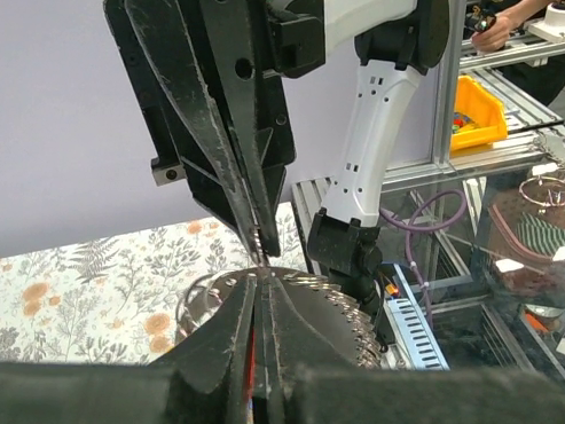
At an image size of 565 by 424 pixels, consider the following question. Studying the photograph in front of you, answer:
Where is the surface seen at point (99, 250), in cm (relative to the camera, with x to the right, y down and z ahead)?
(-34.9, 7.3, 82.9)

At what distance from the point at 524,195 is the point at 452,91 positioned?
22.2 centimetres

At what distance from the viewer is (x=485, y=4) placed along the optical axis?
1262mm

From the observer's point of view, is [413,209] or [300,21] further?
[413,209]

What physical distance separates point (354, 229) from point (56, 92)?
548mm

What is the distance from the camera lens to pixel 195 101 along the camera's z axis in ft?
0.62

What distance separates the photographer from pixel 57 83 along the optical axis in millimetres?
725

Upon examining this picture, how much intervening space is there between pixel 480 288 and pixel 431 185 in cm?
26.7

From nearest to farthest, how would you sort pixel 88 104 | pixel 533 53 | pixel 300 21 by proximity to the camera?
pixel 300 21 < pixel 88 104 < pixel 533 53

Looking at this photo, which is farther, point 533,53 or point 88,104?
point 533,53

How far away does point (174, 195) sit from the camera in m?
0.88

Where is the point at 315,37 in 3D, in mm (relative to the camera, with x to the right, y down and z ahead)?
(24, -126, 328)

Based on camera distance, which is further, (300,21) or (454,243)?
(454,243)

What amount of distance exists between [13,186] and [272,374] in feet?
2.98

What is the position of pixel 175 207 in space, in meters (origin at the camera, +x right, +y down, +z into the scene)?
(-0.217, -0.008, 0.898)

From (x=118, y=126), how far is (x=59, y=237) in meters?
0.29

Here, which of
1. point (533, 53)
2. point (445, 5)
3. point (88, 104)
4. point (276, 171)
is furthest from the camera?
point (533, 53)

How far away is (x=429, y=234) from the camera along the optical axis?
2.436 ft

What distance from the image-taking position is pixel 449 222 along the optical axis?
0.74m

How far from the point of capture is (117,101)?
75.8 cm

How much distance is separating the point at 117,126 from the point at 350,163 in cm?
45.0

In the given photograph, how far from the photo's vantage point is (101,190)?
85.0cm

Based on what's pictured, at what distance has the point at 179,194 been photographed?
0.88 meters
